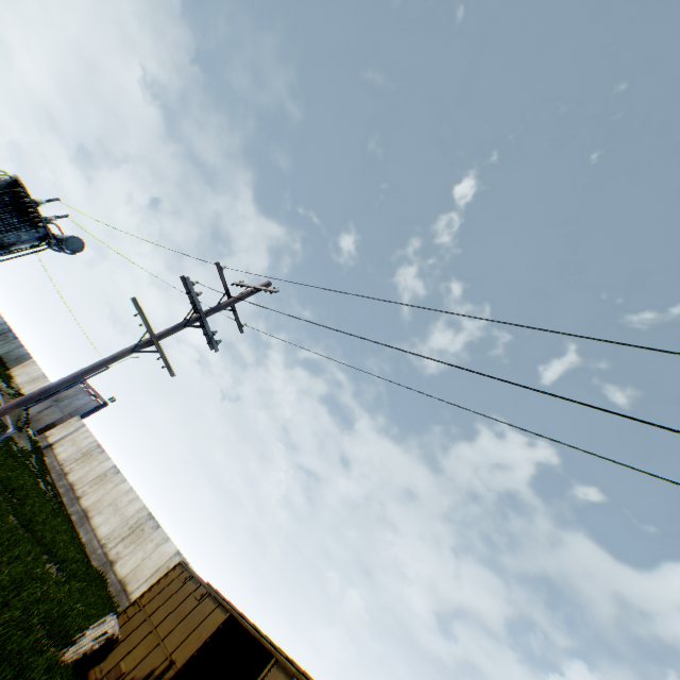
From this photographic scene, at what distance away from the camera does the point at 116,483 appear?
81.3 feet

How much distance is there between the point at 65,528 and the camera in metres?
16.3

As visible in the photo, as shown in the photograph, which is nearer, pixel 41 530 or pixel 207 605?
pixel 207 605

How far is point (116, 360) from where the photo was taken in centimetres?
820

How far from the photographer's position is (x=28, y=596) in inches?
377

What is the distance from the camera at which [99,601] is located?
1537cm

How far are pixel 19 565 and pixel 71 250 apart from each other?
12638 mm

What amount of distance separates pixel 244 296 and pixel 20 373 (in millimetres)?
51657

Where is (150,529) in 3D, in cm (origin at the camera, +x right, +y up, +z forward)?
(-1173, -1173, 2103)

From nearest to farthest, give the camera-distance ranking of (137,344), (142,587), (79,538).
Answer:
(137,344) → (142,587) → (79,538)

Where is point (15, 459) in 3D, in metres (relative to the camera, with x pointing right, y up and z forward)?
(-18.56, -6.83, 19.44)

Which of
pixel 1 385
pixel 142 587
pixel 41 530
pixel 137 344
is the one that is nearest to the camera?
pixel 137 344

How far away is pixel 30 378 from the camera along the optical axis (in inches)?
1671

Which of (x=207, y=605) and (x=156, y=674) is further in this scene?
(x=207, y=605)

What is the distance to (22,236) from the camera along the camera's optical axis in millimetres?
14703

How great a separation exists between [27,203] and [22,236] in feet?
4.63

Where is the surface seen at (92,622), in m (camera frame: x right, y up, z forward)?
(-8.72, -9.96, 12.01)

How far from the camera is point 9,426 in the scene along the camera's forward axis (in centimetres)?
893

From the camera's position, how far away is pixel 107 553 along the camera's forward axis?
66.1 ft

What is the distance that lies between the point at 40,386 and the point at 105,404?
12.5 m

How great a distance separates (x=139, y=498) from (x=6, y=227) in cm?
1804

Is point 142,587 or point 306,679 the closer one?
point 306,679

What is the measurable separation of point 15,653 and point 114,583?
1406cm
